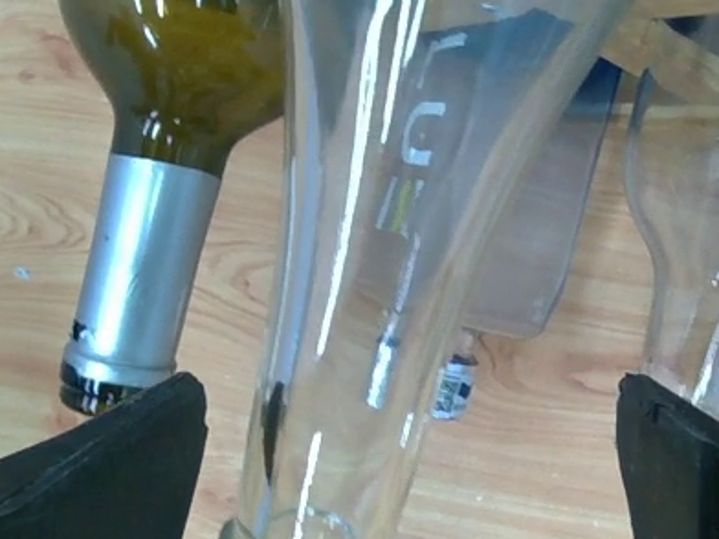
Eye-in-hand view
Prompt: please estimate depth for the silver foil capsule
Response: 20.8cm

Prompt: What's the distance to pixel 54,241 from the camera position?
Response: 39.5cm

